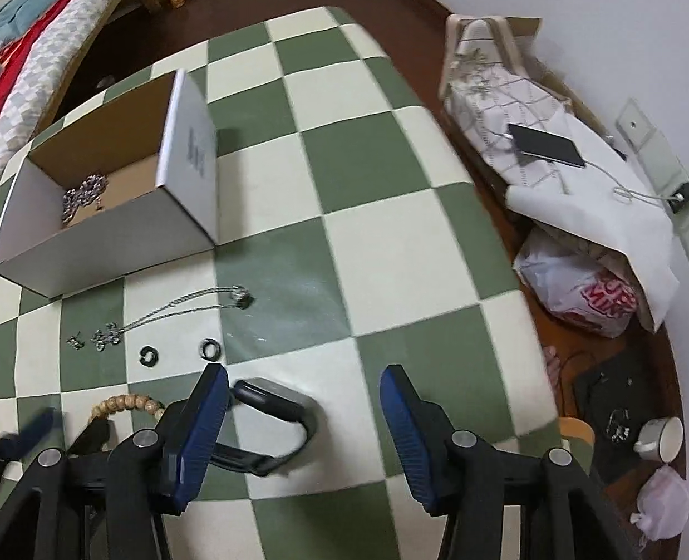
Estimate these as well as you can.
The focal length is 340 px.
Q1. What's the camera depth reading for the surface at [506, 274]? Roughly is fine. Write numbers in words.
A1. nineteen centimetres

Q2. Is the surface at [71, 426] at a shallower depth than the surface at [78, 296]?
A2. yes

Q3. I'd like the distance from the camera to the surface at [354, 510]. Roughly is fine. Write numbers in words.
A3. fifteen centimetres

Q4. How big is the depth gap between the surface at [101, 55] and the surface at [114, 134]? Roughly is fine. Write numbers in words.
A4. one hundred one centimetres

